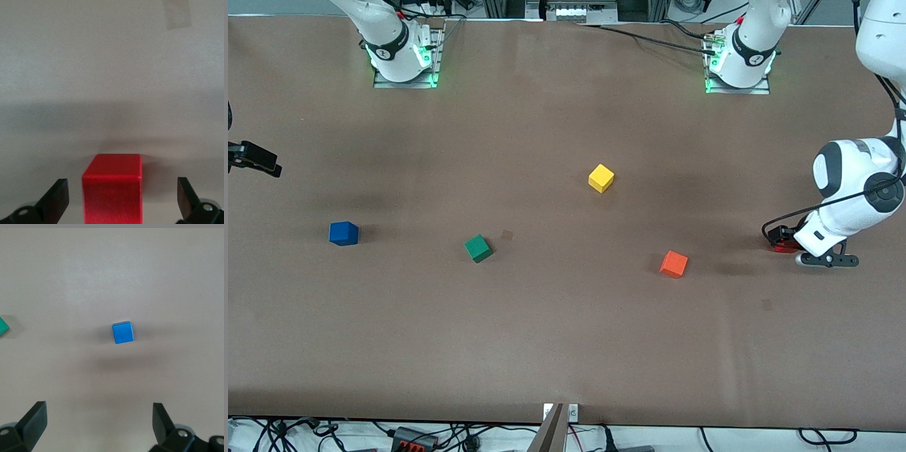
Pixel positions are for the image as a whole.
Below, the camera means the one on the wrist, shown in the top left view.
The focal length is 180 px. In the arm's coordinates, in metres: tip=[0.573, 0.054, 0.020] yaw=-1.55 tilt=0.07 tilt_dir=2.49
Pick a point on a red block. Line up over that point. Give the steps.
Red block: pixel (111, 188)
Going straight down, the gripper lands at: (123, 181)
Gap right in the image ≈ -0.008 m
Gap up in the image ≈ 0.004 m
Image right, in the arm's axes = (cos(yaw), sin(yaw)) = (cos(-1.55), sin(-1.55)) = (0.021, -1.000)
Image up, in the arm's axes = (-sin(yaw), cos(yaw)) = (1.000, 0.021)
Move = gap right · image right + gap up · image up = -0.008 · (0.021, -1.000) + 0.004 · (1.000, 0.021) = (0.004, 0.008) m
Target = tip + move = (0.573, 0.054) + (0.004, 0.008) = (0.577, 0.062) m
Length of the move = √(0.004² + 0.008²) = 0.009 m
Lined up before the move (within 0.02 m)? 0.009 < 0.02, so yes
